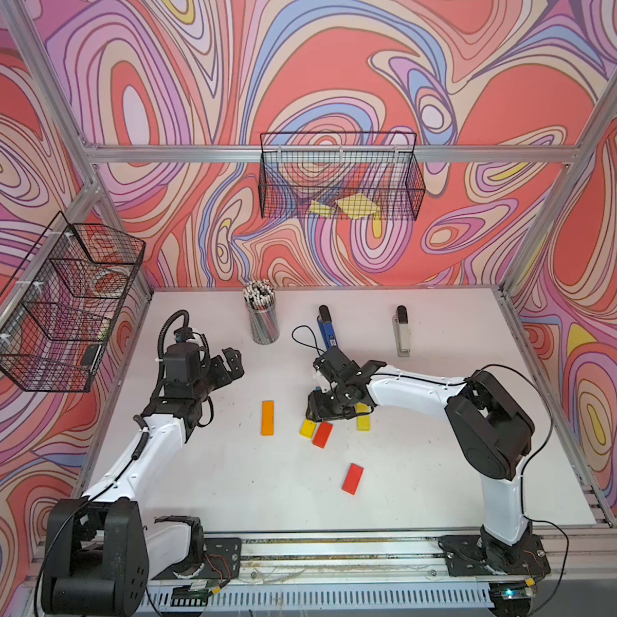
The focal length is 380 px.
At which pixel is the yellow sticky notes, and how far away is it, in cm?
(359, 206), 92.9 cm
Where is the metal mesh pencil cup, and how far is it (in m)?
(260, 296), 0.956 m
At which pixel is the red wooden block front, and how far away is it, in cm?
(350, 485), 83.8 cm
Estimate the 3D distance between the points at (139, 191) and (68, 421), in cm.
60.2
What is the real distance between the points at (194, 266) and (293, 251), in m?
0.322
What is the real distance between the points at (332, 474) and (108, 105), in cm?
96.9
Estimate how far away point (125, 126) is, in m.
0.878
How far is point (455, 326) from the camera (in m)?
1.134
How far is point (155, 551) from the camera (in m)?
0.533
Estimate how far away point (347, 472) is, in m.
0.855
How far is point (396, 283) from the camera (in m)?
1.260
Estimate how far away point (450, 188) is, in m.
1.020
